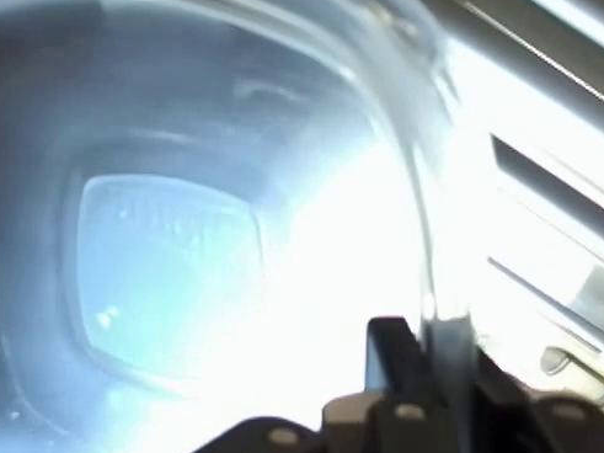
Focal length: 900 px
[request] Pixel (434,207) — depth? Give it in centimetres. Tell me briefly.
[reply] Somewhere near 15.3 centimetres.
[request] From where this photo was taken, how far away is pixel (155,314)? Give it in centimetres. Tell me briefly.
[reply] Depth: 22.8 centimetres.
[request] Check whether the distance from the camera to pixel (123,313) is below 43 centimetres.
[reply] Yep
